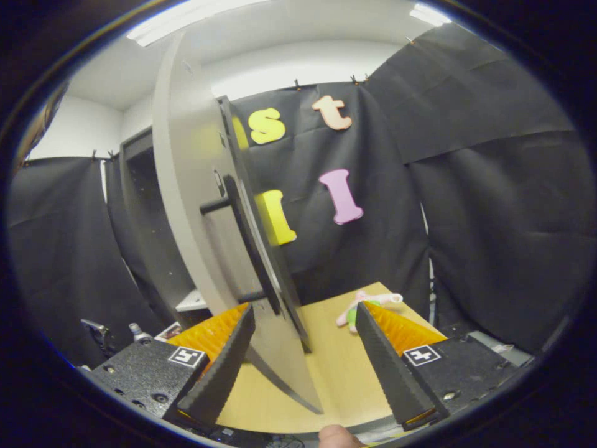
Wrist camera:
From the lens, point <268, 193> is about nine hundred sixty-nine millimetres away.
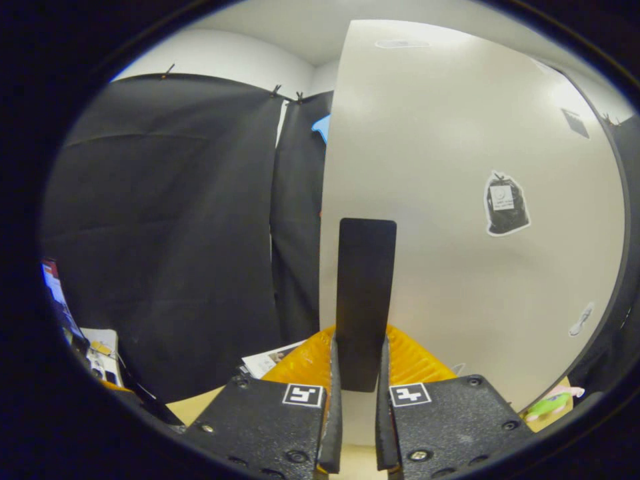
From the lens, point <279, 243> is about eight hundred eighty-one millimetres away.
